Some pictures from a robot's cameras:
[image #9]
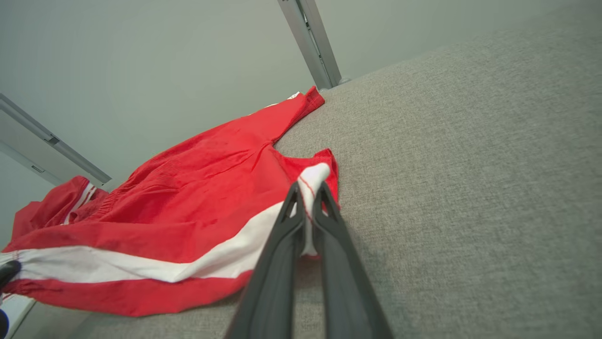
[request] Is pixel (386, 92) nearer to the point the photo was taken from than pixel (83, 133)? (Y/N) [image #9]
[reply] Y
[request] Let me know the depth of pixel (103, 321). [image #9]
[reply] 18.1 centimeters
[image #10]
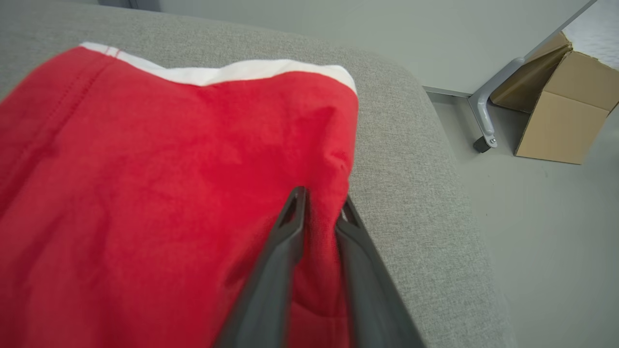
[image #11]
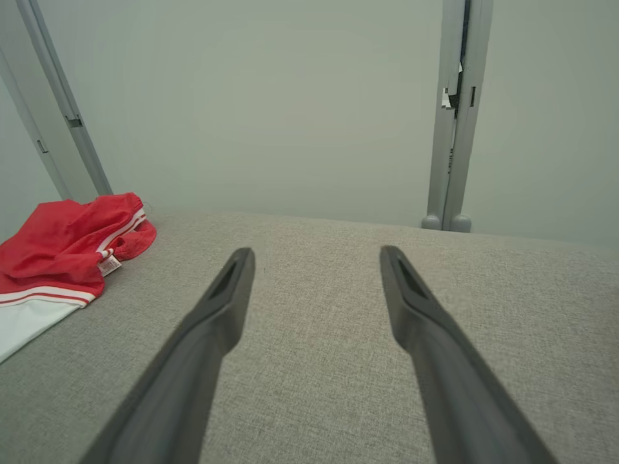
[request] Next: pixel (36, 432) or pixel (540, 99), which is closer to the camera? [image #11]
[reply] pixel (36, 432)
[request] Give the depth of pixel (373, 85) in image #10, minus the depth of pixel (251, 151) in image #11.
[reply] -49.0 centimeters
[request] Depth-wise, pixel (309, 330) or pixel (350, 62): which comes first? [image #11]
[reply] pixel (309, 330)
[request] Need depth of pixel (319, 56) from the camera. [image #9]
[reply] 55.8 centimeters
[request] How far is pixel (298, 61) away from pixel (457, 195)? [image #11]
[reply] 39.5 centimeters
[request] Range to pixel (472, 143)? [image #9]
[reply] 15.4 centimeters
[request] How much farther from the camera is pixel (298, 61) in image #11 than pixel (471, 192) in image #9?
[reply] 44.0 centimeters
